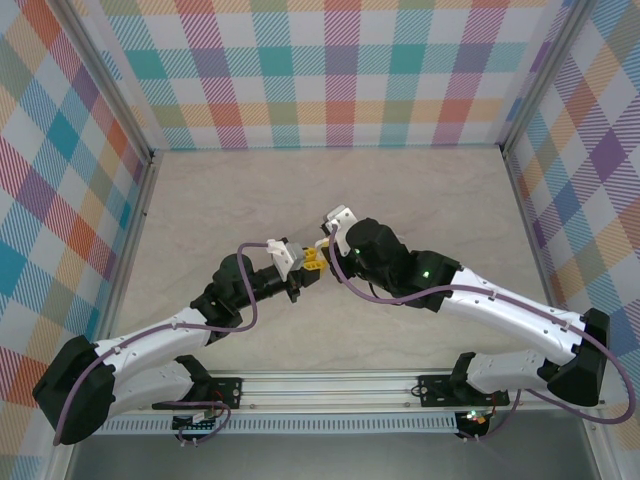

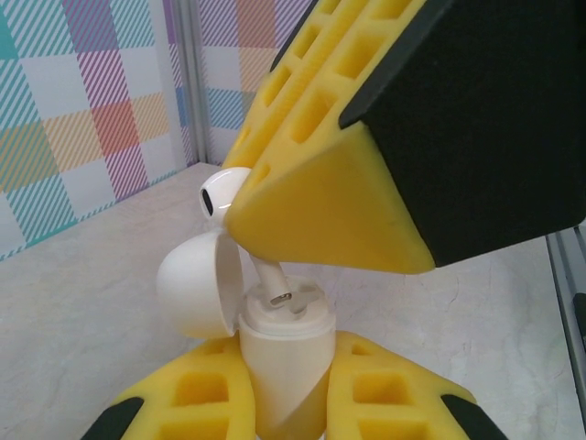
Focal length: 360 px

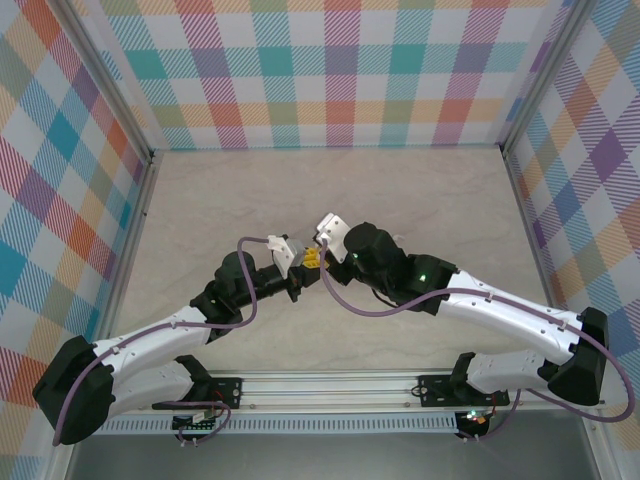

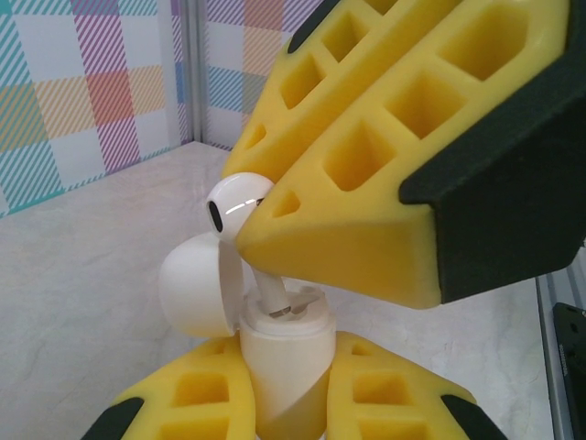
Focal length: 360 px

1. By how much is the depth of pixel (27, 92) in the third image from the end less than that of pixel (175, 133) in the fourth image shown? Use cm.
30.7
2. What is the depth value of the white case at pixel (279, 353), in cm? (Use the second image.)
6.6
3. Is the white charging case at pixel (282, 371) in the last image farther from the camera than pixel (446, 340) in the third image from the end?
no
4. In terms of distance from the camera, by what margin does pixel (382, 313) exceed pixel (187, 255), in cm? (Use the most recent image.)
35.3
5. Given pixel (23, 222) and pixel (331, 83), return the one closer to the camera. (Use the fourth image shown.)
pixel (331, 83)
